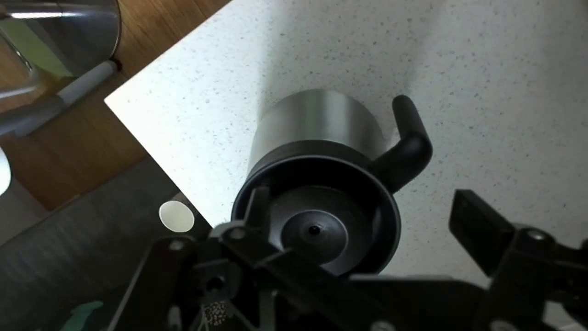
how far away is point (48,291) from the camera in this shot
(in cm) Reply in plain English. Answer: 112.2 cm or so.
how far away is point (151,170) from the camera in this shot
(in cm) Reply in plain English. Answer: 89.9 cm or so.
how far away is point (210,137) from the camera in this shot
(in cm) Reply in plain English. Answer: 41.9 cm or so.
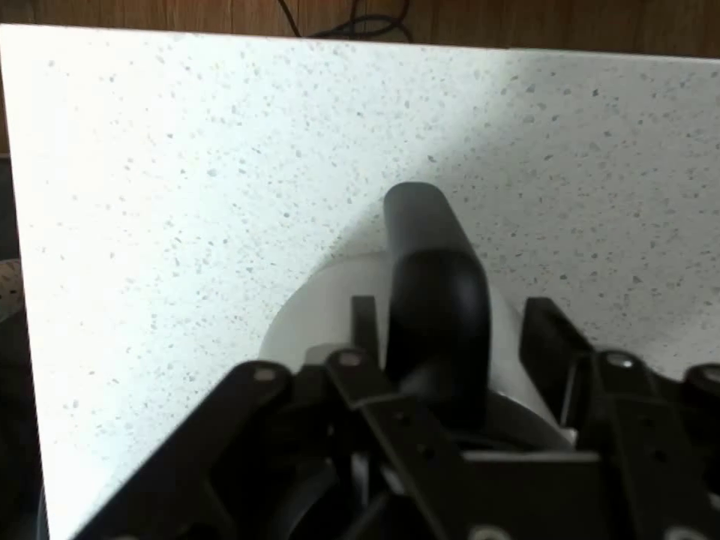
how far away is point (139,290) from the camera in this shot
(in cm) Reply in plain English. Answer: 31.2 cm or so.
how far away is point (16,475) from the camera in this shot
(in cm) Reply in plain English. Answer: 68.7 cm or so.
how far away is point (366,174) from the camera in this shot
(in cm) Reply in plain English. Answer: 29.5 cm or so.
